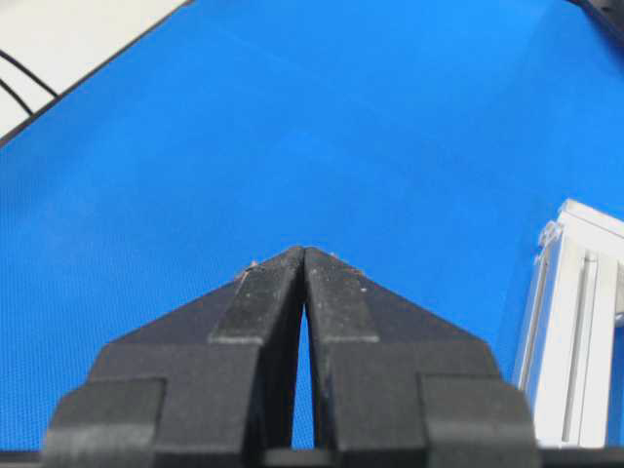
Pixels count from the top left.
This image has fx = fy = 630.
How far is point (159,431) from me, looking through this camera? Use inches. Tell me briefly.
Point (159,431) has a depth from the camera of 2.6 inches.
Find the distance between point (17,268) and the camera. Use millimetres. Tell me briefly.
The distance from the camera to point (17,268) is 263 millimetres.
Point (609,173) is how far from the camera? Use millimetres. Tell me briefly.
The estimated depth of point (609,173) from the camera is 402 millimetres.
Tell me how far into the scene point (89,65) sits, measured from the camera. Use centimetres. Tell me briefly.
Point (89,65) appears at a camera distance of 36.1 centimetres.
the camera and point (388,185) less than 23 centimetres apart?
no
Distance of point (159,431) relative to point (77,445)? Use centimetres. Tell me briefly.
A string stretched from point (77,445) to point (159,431) would measure 0.8 centimetres.
